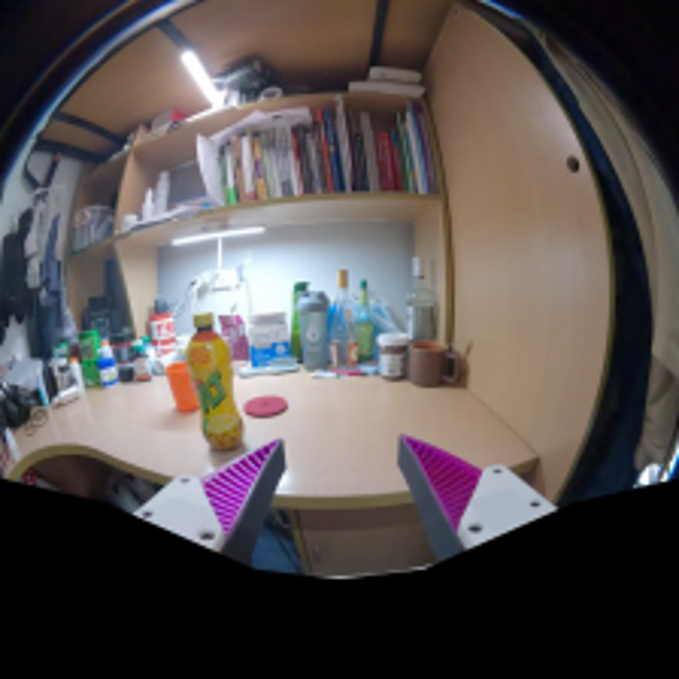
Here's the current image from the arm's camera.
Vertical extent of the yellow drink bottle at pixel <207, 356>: 194 mm.
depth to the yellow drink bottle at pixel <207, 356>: 310 mm.
